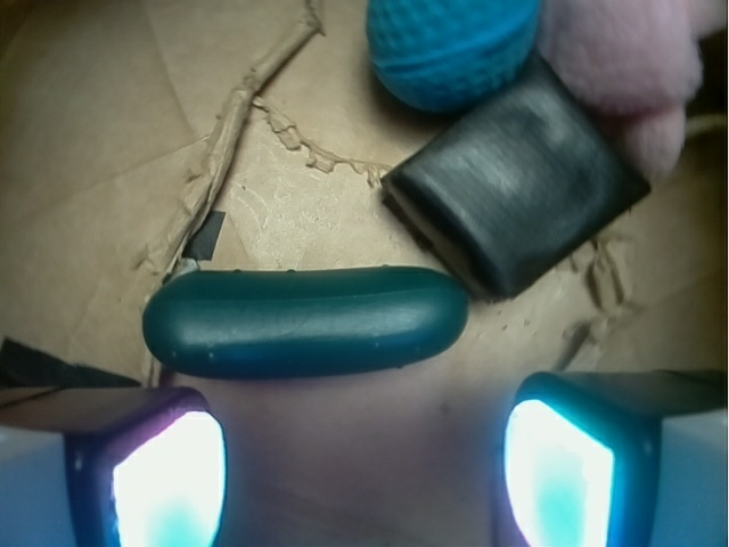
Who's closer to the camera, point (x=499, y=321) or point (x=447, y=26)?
point (x=447, y=26)
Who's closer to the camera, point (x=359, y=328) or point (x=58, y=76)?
point (x=359, y=328)
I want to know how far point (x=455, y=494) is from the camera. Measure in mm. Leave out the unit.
98
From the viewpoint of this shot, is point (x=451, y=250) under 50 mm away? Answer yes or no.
No
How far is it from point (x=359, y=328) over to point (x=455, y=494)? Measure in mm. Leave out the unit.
57
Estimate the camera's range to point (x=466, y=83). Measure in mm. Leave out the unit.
83
